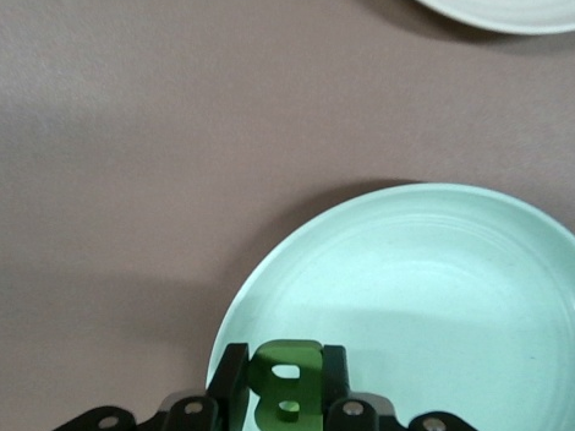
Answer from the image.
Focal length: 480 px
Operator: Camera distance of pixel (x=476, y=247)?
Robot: Around 22 centimetres.
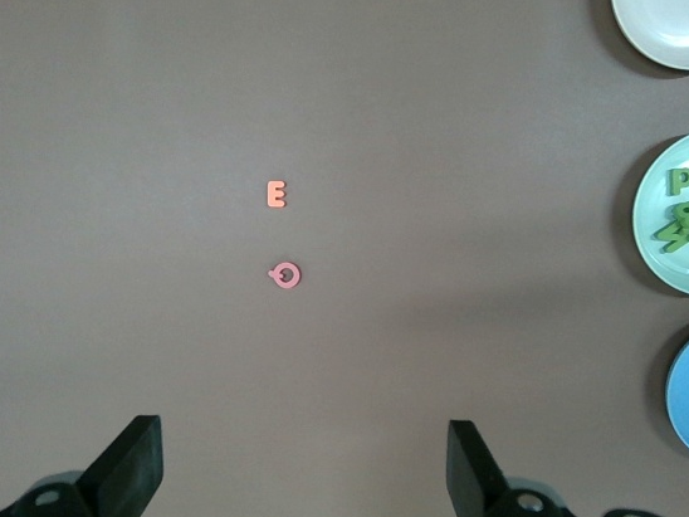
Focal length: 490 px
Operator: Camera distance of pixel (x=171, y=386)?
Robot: Around 63 centimetres.
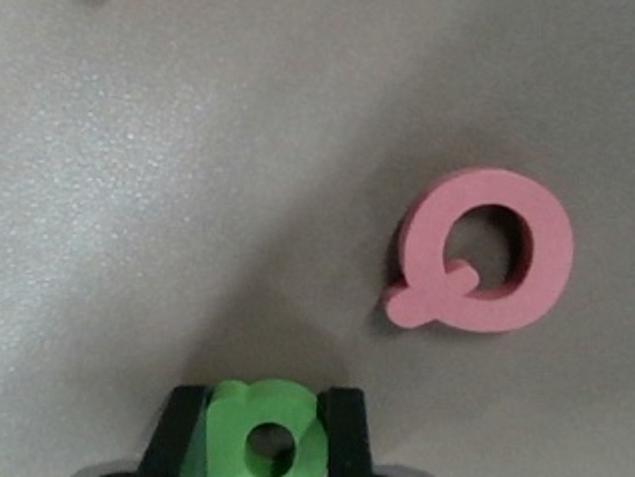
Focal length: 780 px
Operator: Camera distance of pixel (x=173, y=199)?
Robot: Around 15 centimetres.
